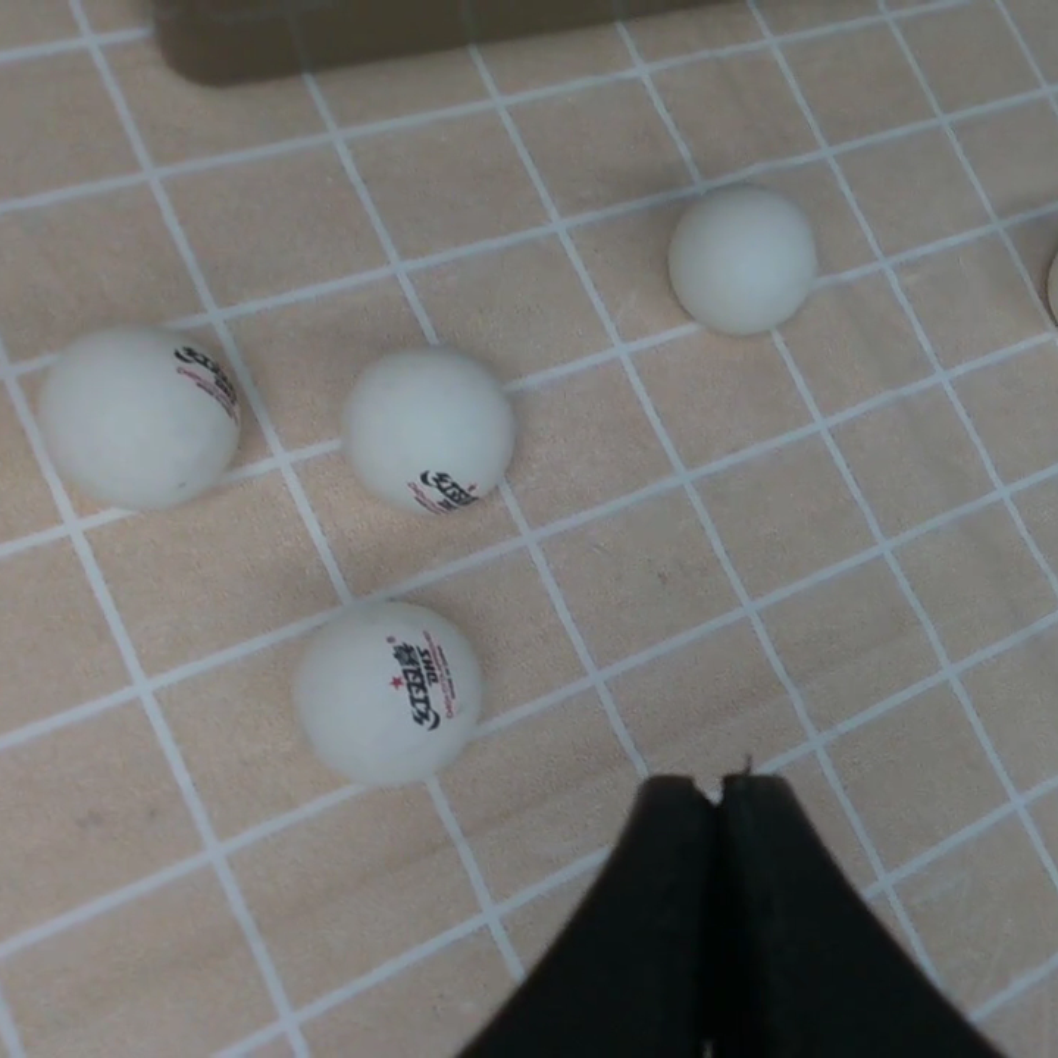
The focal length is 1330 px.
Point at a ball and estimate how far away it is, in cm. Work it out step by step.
Position in the image: (140, 406)
Opposite edges: (139, 328), (139, 509)
Size in the image = 509 - 328 = 181 px
Actual size: about 3.8 cm
Depth = focal length * actual size / size in the image = 1330 * 3.8 / 181 = 27.9 cm
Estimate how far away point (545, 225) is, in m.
0.370
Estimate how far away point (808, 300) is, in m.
0.397
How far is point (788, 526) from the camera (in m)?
0.370
